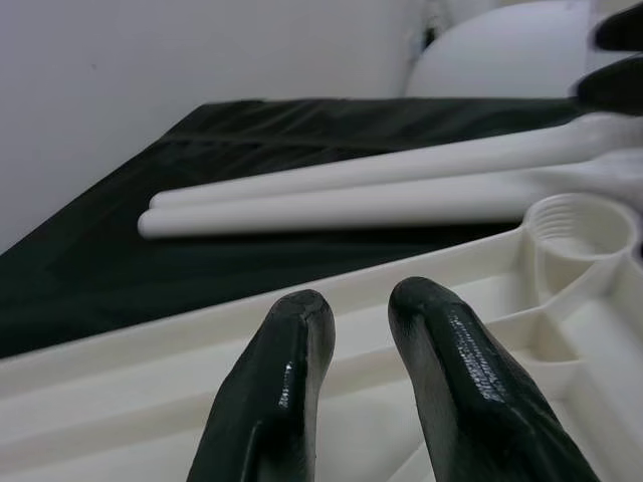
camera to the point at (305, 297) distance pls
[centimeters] 8.9cm.
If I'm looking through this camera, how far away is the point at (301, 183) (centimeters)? 31.5cm.
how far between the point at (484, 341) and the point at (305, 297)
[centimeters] 3.8cm.
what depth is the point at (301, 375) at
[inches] 2.6in.
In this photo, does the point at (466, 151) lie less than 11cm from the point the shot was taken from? No.
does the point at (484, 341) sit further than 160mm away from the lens No.
